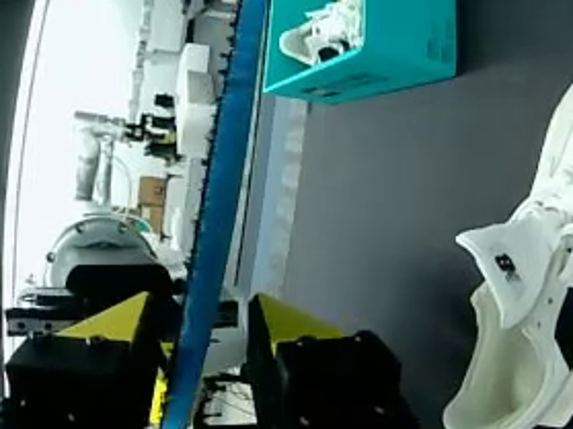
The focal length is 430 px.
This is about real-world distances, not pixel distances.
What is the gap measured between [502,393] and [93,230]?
1.137 ft

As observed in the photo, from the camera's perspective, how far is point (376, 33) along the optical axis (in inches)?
16.91

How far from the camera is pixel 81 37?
3968 millimetres

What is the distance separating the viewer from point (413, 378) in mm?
514

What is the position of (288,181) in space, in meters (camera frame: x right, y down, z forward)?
(0.005, -0.076, 1.010)

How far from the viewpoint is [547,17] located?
0.338m

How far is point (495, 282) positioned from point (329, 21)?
0.492 meters

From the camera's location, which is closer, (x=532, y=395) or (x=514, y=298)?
(x=514, y=298)

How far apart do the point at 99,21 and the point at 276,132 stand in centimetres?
387.1

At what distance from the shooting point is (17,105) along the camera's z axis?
3923mm

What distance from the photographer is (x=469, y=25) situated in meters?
0.450

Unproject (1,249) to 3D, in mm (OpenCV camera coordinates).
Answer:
(-3203, 527, 4161)

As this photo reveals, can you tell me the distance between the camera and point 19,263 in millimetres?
4275

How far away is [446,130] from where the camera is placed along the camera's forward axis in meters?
0.499

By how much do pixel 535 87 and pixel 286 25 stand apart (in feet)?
1.725

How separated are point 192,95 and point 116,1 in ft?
9.465

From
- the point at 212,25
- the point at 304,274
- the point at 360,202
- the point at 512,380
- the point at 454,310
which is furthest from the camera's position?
the point at 212,25

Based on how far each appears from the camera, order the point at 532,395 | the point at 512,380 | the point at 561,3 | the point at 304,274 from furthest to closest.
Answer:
the point at 304,274, the point at 561,3, the point at 512,380, the point at 532,395

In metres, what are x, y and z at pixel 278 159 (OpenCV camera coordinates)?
(-0.020, -0.140, 1.092)

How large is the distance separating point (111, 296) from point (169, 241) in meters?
4.247

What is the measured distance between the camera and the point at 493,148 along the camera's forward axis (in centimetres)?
42.4

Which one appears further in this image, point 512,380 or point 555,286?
point 512,380

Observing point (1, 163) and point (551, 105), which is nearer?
point (551, 105)
